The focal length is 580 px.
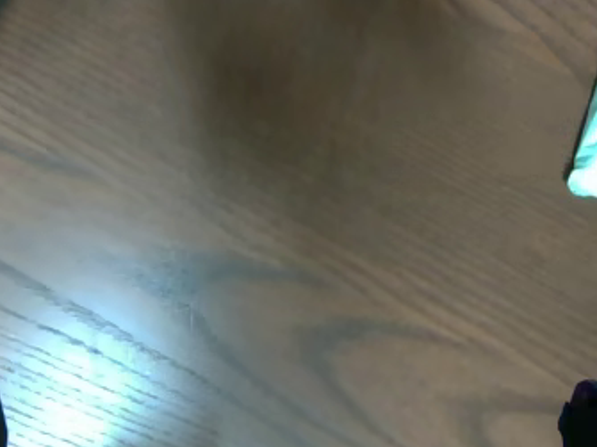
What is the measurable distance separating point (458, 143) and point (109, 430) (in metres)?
0.266

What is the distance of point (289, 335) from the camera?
34.2 cm

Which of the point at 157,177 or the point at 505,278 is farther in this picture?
the point at 505,278

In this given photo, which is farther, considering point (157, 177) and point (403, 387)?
point (403, 387)

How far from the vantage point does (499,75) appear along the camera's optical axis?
360 mm

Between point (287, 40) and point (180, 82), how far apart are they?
6.7cm

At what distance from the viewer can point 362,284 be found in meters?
0.349

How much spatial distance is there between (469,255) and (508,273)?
0.029 meters

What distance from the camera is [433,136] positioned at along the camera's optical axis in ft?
1.159

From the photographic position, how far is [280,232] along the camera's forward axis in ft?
1.111

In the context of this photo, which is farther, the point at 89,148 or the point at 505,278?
the point at 505,278

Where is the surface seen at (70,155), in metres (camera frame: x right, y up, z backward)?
(-0.127, 0.038, -0.315)

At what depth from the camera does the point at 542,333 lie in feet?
1.219

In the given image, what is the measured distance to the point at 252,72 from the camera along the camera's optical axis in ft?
1.088

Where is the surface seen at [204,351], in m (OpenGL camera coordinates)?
(-0.055, -0.074, -0.333)

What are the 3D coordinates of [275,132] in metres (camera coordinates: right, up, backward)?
(-0.014, 0.053, -0.335)

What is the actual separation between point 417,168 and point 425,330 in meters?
0.099

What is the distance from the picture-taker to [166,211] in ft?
1.070

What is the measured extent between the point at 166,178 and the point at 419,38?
173 mm

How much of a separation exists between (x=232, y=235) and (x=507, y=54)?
20.3cm

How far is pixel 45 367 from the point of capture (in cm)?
31.8
